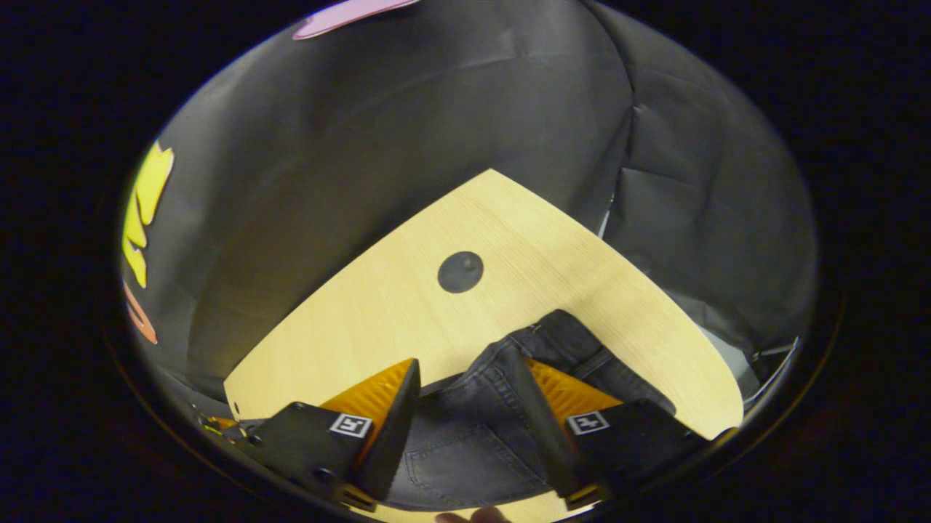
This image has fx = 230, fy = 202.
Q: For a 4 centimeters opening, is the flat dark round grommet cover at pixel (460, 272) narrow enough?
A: no
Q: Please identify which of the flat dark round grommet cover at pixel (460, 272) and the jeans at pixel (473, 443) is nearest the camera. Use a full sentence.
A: Measured from the camera, the closer of the flat dark round grommet cover at pixel (460, 272) and the jeans at pixel (473, 443) is the jeans.
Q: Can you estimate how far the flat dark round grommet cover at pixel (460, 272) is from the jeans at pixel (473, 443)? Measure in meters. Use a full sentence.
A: The distance of the jeans at pixel (473, 443) from the flat dark round grommet cover at pixel (460, 272) is about 0.198 meters.
